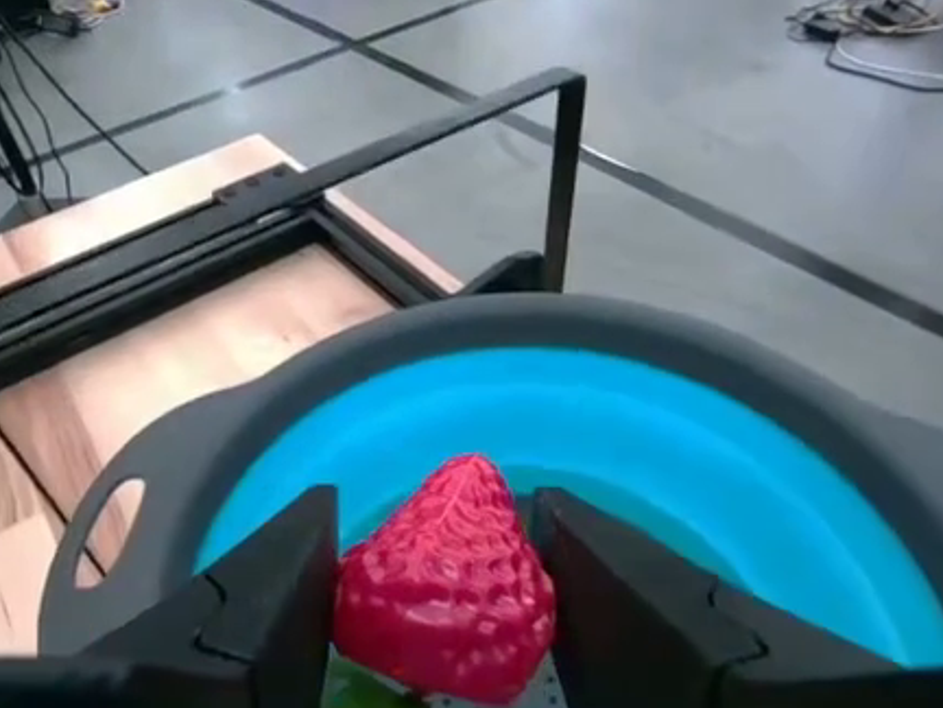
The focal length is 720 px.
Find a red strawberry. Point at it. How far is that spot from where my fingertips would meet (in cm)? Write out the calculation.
Where the fingertips would meet: pixel (440, 518), depth: about 10.9 cm
Red strawberry: pixel (444, 597), depth: about 8.7 cm
Forward = object depth - fingertip depth = 8.7 - 10.9 = -2.2 cm
Right of the fingertips: about -0.2 cm
Down from the fingertips: about 0.6 cm
Straight-line distance = sqrt(forward^2 + right^2 + down^2) = sqrt((-2.2)^2 + (-0.2)^2 + 0.6^2) = 2.3 cm
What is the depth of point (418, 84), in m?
2.677
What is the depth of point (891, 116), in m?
2.137
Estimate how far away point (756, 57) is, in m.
2.504
